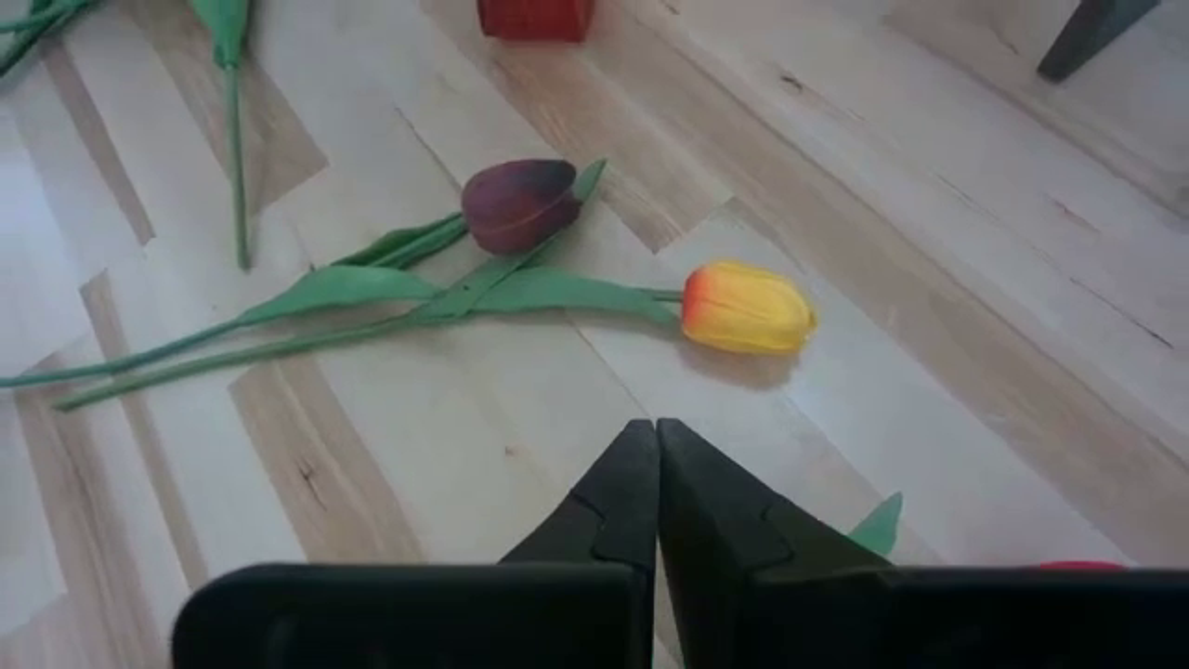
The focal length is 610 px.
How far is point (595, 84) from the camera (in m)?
0.289
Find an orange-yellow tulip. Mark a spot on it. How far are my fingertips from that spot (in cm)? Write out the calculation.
Where the fingertips would meet: at (655, 440), depth ~ 10.9 cm
Orange-yellow tulip: at (747, 309), depth ~ 20.3 cm
Forward = object depth - fingertip depth = 20.3 - 10.9 = 9.4 cm
Right of the fingertips ~ 4.0 cm
Down from the fingertips ~ -2.8 cm
Total distance = sqrt(forward**2 + right**2 + down**2) = sqrt(9.4**2 + 4.0**2 + (-2.8)**2) = 10.6 cm
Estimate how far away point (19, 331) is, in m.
0.287
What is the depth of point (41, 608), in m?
0.233
